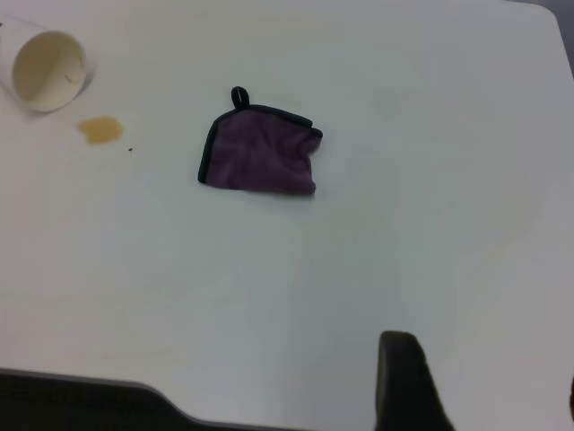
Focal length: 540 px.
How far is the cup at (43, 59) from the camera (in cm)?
59.9
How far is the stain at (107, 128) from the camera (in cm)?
55.5
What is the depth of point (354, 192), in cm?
56.8
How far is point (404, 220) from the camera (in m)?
0.55
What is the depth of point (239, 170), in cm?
56.5
